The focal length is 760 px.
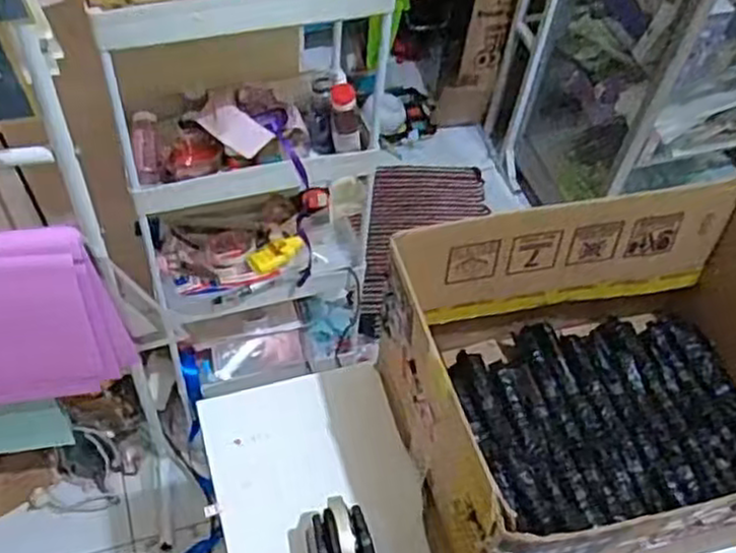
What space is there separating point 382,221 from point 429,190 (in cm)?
15.7

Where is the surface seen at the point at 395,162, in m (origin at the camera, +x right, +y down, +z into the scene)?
(0.072, -0.309, 2.077)

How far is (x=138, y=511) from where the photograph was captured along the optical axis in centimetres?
149.2

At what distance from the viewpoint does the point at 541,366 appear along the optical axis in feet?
2.958

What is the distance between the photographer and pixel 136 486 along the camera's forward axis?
152.0cm

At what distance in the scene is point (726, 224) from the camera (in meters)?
0.852

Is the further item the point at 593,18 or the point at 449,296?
the point at 593,18

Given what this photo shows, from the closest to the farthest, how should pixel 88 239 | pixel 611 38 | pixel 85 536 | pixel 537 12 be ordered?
1. pixel 88 239
2. pixel 85 536
3. pixel 611 38
4. pixel 537 12

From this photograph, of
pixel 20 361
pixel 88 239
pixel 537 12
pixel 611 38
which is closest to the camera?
pixel 88 239

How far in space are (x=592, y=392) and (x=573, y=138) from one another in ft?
3.585

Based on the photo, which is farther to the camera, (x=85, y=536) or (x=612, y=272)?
(x=85, y=536)

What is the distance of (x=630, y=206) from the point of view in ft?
2.688

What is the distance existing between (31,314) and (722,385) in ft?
3.453

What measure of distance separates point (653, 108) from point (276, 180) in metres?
0.873

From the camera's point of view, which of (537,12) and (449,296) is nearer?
(449,296)

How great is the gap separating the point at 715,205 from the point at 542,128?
1.141m

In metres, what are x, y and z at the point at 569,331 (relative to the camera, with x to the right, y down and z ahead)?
(0.251, 0.070, 0.963)

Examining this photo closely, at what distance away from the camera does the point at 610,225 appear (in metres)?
0.825

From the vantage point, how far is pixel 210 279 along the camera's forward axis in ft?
3.882

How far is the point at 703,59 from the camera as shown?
144.0cm

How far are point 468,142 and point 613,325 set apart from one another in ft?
4.217

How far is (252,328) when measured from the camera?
1384 mm

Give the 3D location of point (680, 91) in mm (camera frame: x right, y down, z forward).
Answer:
(593, -349, 1489)
